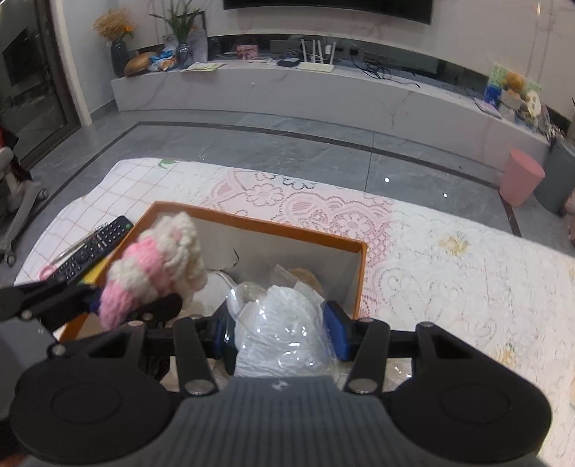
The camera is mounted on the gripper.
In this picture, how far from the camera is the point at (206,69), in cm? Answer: 141.2 centimeters
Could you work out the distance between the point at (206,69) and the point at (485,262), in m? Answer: 1.676 meters
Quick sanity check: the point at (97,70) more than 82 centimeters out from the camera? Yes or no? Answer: yes
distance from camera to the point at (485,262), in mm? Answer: 339 millimeters
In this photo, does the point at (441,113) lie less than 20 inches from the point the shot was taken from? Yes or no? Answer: no
